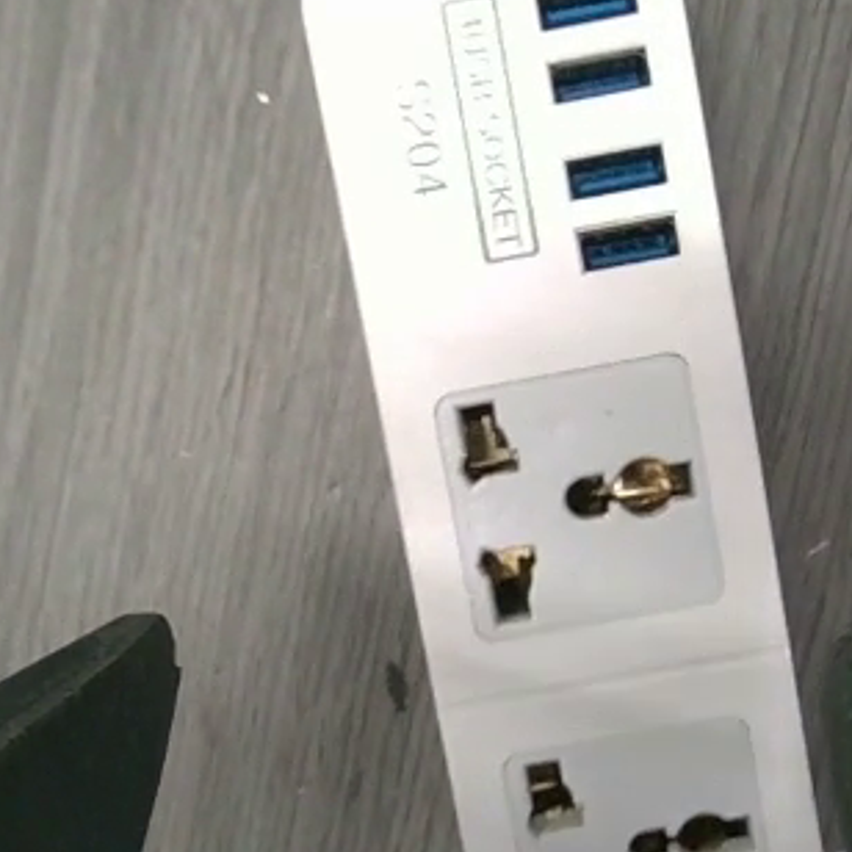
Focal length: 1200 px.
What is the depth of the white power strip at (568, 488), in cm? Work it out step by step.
Real span ≈ 4.7 cm
Edge pixels: (402, 517), (757, 456)
Apparent span = sqrt((757 - 402)^2 + (517 - 456)^2) = 360 px
Depth = focal length * real span / apparent span = 1200 * 4.7 / 360 = 15.7 cm
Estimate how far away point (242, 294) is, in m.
0.187
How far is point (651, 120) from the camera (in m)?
0.153
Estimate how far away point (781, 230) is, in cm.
18.3
